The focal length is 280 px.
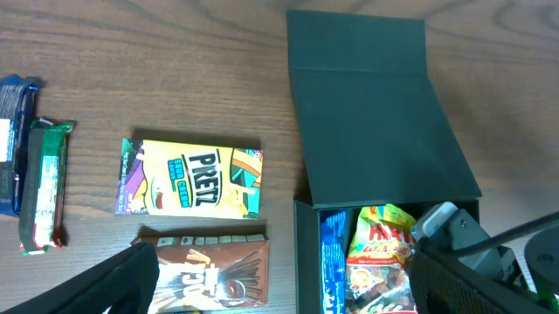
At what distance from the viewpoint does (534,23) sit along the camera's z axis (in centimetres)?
43.9

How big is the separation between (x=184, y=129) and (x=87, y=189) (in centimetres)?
12.3

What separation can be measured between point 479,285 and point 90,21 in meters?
0.401

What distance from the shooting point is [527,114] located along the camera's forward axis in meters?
0.433

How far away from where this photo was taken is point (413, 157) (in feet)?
1.061

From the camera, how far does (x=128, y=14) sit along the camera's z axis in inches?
12.59

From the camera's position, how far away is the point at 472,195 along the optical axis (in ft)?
1.026

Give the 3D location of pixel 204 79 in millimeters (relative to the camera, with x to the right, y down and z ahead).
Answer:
(-92, -92, 336)

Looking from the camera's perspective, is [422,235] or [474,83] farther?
[474,83]

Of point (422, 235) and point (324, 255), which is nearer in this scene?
point (422, 235)

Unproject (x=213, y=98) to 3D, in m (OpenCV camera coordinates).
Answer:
(-0.082, -0.071, 0.337)

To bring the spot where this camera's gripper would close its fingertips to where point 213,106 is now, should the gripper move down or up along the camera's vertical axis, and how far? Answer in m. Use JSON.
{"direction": "up", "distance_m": 0.094}

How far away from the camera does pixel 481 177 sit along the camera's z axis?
1.355ft

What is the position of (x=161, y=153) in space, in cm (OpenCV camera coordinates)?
(-12.8, -0.5, 30.0)

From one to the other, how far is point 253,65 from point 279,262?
0.244 meters

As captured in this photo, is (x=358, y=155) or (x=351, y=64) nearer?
(x=358, y=155)

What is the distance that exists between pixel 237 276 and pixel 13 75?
1.043 feet

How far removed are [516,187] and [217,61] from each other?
1.541 feet

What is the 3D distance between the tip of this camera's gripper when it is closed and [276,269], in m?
0.274

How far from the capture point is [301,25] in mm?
360

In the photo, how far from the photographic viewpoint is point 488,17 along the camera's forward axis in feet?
1.385

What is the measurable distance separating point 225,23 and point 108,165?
0.213 m

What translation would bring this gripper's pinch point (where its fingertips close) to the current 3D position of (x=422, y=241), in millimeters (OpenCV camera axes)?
(122, 39, 149)

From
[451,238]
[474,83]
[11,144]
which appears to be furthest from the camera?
[474,83]

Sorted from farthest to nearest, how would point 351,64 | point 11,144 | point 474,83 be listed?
point 474,83
point 351,64
point 11,144

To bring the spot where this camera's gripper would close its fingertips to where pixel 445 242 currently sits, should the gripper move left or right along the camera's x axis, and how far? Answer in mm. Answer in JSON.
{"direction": "right", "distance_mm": 140}

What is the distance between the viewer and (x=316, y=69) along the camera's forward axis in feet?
1.184
